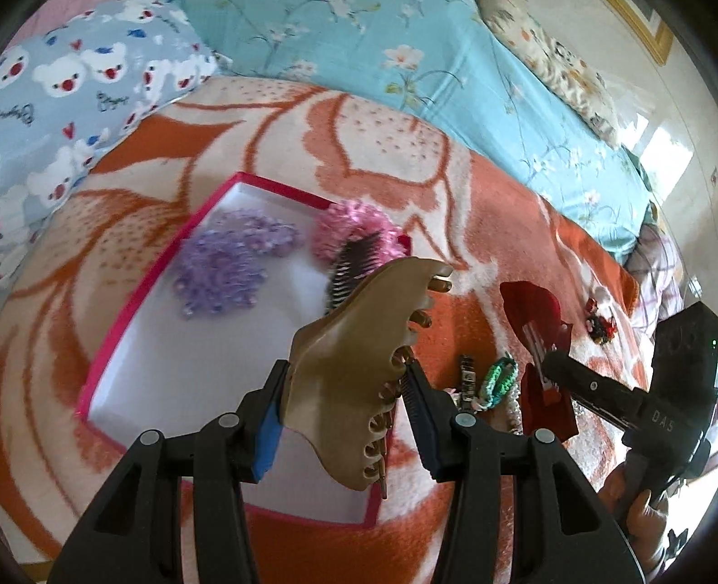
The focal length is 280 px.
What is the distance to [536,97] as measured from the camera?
374 mm

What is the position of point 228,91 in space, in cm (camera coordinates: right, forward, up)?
(-22.2, 35.6, 35.1)

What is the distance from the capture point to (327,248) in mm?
267

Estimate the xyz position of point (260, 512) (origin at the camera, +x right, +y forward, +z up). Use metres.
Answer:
(-0.058, 0.124, -0.135)

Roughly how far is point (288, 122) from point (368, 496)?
0.472m

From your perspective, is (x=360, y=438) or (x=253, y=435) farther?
(x=360, y=438)

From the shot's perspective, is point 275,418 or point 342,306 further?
point 342,306

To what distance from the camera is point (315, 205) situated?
0.970 ft

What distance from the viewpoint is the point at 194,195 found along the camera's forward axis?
0.265 metres

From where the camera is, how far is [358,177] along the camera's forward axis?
14.60 inches

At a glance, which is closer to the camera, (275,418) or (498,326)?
(275,418)

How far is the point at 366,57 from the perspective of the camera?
1.172ft

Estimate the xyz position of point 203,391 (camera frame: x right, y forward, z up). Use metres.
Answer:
(-0.111, 0.169, -0.072)

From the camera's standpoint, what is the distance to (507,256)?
0.412 m

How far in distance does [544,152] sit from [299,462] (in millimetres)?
688

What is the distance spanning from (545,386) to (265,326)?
0.696 ft

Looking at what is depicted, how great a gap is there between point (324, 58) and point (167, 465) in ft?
1.805

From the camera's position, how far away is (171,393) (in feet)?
0.515

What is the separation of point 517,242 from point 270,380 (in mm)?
477

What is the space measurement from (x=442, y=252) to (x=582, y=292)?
1.134 feet

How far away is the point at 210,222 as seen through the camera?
23.6cm

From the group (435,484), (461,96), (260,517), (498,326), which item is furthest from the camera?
(461,96)

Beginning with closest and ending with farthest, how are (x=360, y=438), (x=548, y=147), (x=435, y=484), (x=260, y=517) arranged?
(x=360, y=438)
(x=260, y=517)
(x=435, y=484)
(x=548, y=147)
